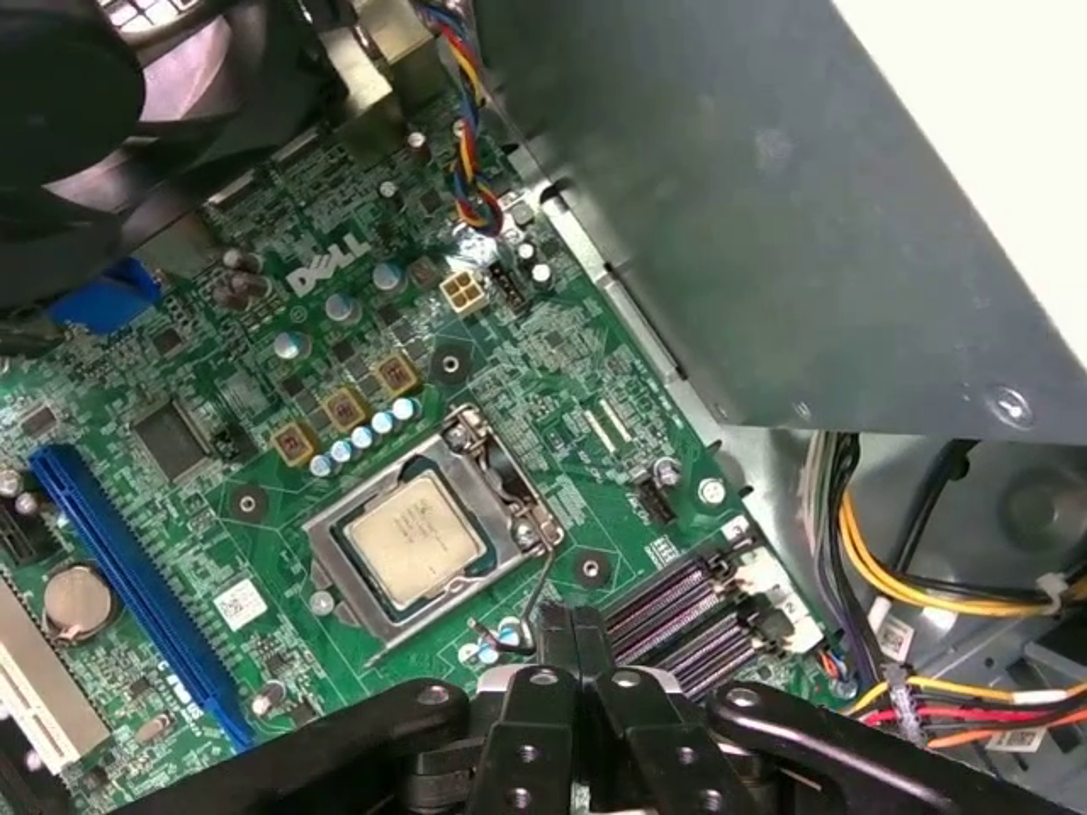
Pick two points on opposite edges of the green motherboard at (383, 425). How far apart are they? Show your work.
True size ~ 15.9 cm
Edge pixels: (167, 579), (588, 280)
Apparent size = sqrt((588 - 167)**2 + (579 - 280)**2) = 516 px
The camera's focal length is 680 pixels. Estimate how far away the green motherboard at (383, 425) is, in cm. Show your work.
Distance from the camera = focal length * true size / apparent size = 680 * 15.9 / 516 = 21.0 cm
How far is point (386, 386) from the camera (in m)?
0.198
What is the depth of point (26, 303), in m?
0.146
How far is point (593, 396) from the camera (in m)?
0.206
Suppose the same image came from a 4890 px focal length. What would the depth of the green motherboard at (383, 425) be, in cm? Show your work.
Distance from the camera = focal length * true size / apparent size = 4890 * 15.9 / 516 = 150.7 cm
